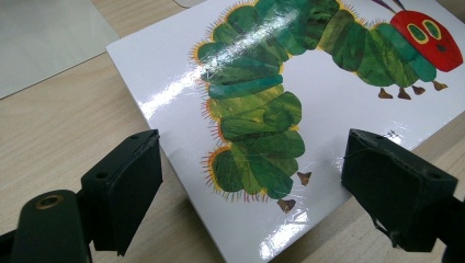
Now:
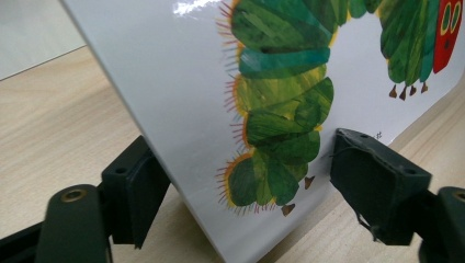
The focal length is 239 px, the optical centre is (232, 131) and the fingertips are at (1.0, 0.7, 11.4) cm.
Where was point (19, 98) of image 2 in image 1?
[36, 108]
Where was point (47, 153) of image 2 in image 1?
[60, 164]
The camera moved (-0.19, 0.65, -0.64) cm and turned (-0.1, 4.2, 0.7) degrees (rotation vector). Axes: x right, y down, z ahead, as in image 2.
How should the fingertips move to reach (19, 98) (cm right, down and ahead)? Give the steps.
Match in image 1: (36, 108)
Lens distortion: small
With the camera's turn undone = (36, 108) rotated by (0.1, -4.2, -0.7) degrees = (4, 109)
Disparity in x = 4 - 19 = -15 px
Pixels from centre = 4 - 232 = -228 px
Depth = (focal length * move right - pixels from centre * move ahead) / disparity = (239 * (-0.19) - (-228) * (-0.64)) / (-15) = (-45.41 - 145.92) / (-15) = -191.33 / (-15) = 12.8 cm
Right of the camera ≈ -11.6 cm
Down from the camera ≈ -1.8 cm
Offset = (right, down, depth) - fingertips = (-11.6, -1.8, 12.8) - (1.0, 0.7, 11.4) = (-12.6, -2.5, 1.4) cm
If I closed now, would that point be between the fingertips? no
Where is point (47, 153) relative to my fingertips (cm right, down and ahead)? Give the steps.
Match in image 1: (60, 164)
Lens distortion: small
With the camera's turn undone = (60, 164) rotated by (0.1, -4.2, -0.7) degrees = (32, 168)
Disparity in x = 32 - 47 = -15 px
Pixels from centre = 32 - 232 = -200 px
Depth = (focal length * move right - pixels from centre * move ahead) / disparity = (239 * (-0.19) - (-200) * (-0.64)) / (-15) = (-45.41 - 128) / (-15) = -173.41 / (-15) = 11.6 cm
Right of the camera = (x - centre x) * depth / focal length = (47 - 232) * 11.6 / 239 = -9.0 cm
Down from the camera = (y - centre y) * depth / focal length = (153 - 131) * 11.6 / 239 = 1.1 cm
Offset = (right, down, depth) - fingertips = (-9.0, 1.1, 11.6) - (1.0, 0.7, 11.4) = (-10.0, 0.4, 0.2) cm
If I closed now, would that point be between the fingertips? no
